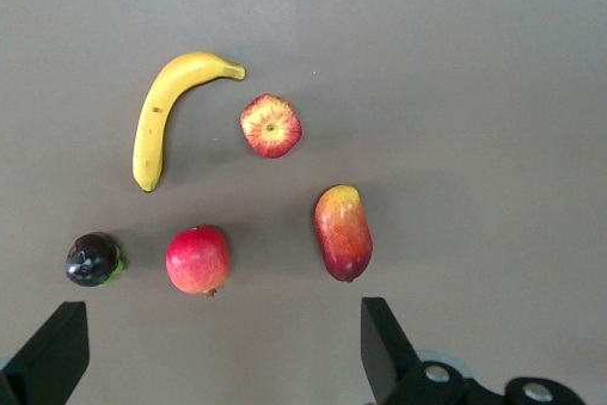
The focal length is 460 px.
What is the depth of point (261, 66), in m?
0.560
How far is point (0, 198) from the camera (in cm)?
58.2
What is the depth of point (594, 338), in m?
0.643
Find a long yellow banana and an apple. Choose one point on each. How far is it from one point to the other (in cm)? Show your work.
Long yellow banana: at (190, 69), depth ≈ 52.8 cm
Apple: at (270, 123), depth ≈ 51.2 cm
Offset in the image plane ≈ 11.0 cm
Depth offset = 52.8 − 51.2 = 1.6 cm
Straight-line distance = √(offset in the image plane² + depth offset²) = √(11.0² + 1.6²) = 11.1 cm
